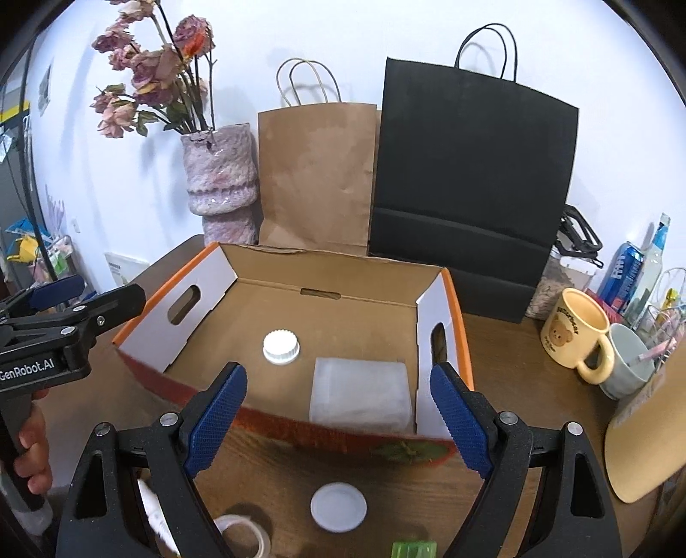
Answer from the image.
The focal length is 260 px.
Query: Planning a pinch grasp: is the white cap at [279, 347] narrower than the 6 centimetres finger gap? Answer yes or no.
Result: Yes
